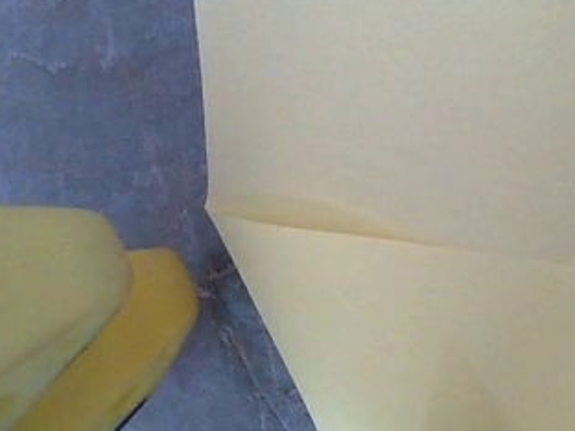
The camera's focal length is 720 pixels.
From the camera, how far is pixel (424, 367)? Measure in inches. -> It's roughly 4.1in from the lens.
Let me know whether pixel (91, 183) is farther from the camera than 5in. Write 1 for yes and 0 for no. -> 1
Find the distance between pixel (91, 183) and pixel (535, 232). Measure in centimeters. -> roughly 16.0cm
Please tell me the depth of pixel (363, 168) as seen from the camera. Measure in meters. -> I'd estimate 0.114m.
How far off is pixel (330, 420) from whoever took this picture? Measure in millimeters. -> 130mm from the camera.
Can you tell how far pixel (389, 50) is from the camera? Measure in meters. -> 0.106m or so.
